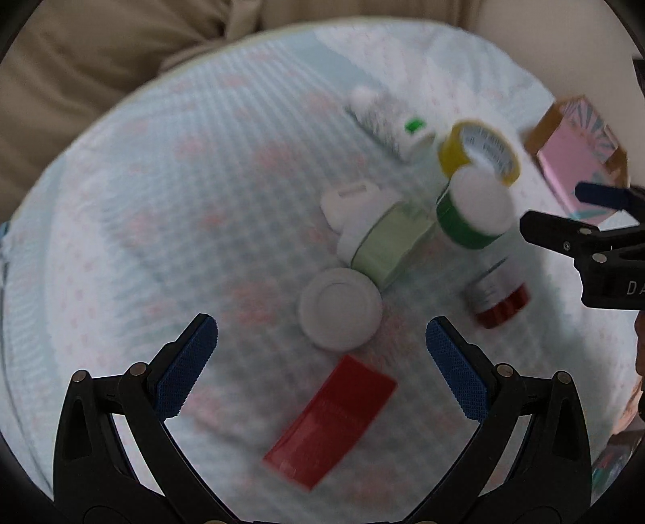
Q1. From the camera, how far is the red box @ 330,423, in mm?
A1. 123

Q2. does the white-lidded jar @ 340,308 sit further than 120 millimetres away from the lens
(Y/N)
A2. Y

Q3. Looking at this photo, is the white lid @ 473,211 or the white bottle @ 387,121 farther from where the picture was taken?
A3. white bottle

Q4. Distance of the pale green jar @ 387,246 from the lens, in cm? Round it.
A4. 15

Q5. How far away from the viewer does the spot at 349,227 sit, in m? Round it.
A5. 0.17

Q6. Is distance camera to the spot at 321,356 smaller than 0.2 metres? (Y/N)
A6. Y

